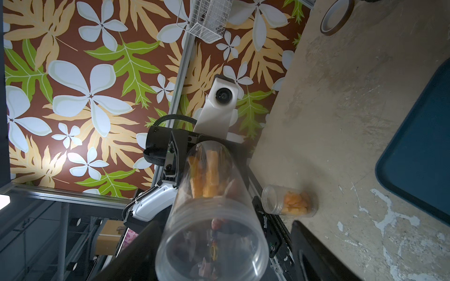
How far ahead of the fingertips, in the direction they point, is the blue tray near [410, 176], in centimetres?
14.3
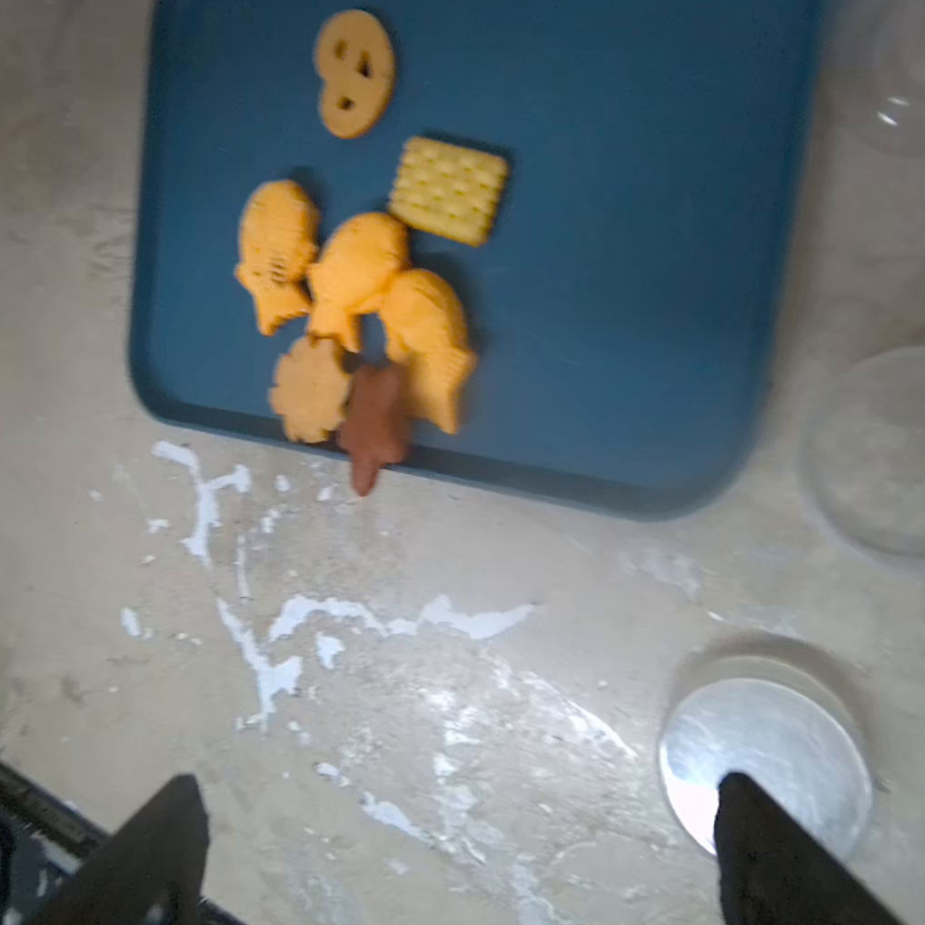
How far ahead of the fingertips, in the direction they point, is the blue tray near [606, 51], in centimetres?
20.2
